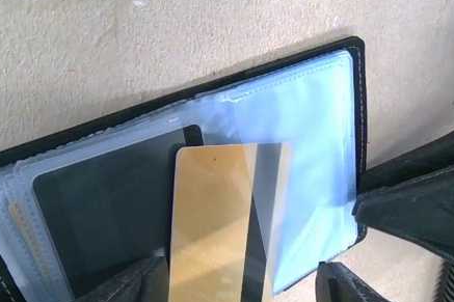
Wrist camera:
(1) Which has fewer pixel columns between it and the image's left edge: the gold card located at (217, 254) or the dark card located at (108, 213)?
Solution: The dark card.
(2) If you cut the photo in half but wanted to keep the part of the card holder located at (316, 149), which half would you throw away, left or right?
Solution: Left.
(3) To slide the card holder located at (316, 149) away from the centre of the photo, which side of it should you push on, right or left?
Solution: Left.
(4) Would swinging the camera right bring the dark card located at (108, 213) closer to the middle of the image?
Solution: No.
